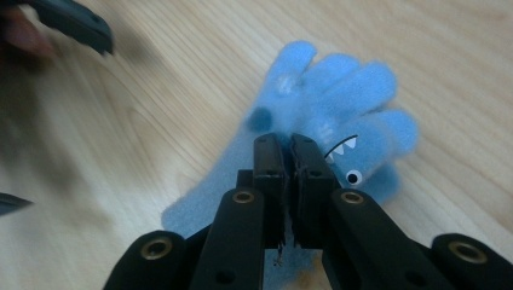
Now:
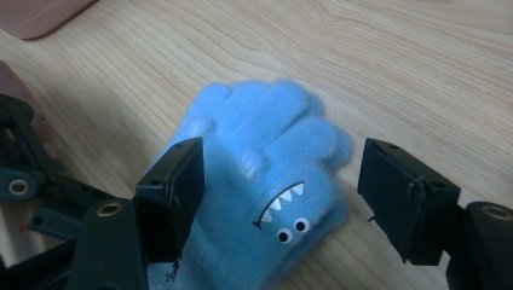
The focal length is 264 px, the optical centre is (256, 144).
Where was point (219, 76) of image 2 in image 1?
hidden
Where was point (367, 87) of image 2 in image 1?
[421, 90]
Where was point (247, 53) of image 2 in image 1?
[315, 42]
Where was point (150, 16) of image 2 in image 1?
out of view
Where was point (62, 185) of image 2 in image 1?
on the gripper
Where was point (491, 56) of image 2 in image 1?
out of view
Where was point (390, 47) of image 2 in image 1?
[444, 56]
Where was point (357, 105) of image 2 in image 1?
[412, 105]
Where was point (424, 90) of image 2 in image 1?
[469, 98]
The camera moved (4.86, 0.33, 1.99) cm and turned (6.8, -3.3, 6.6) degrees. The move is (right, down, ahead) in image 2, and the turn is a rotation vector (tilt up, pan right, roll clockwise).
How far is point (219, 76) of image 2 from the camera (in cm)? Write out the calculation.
Same point in image 1: hidden, so can't triangulate
Estimated depth: about 15.8 cm
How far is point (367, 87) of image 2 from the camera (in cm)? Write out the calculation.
Same point in image 1: (421, 90)
Lens distortion: small
With the camera's turn undone = (421, 90) rotated by (-6.8, 3.3, -6.6) degrees = (433, 101)
Parallax in x = 433 - 367 = 66 px
Pixels from centre = 433 - 256 = 177 px
Depth = (focal length * move right - pixels from centre * move ahead) / parallax = (264 * 4.86 - 177 * 1.99) / 66 = (1283.04 - 352.23) / 66 = 930.81 / 66 = 14.1 cm
